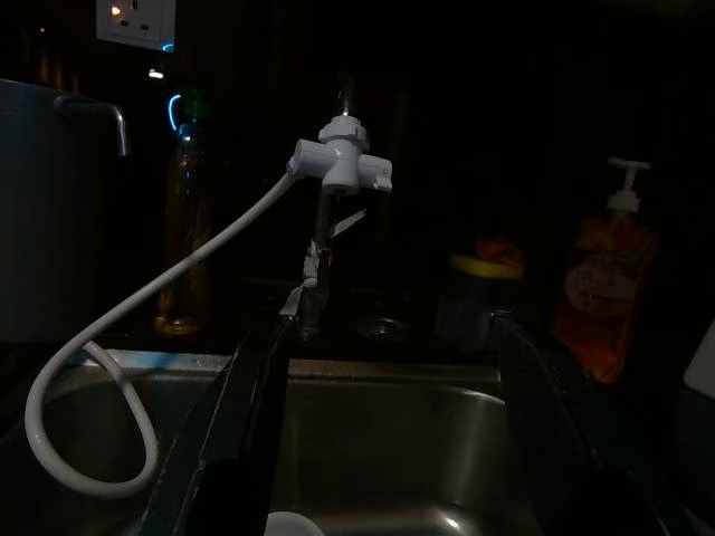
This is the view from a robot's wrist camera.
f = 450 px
distance camera to point (63,477) = 30 centimeters
estimated depth of point (396,111) = 58 centimeters
sensor-to-point (358,466) distance = 51 centimeters
point (634,165) depth estimate = 53 centimeters
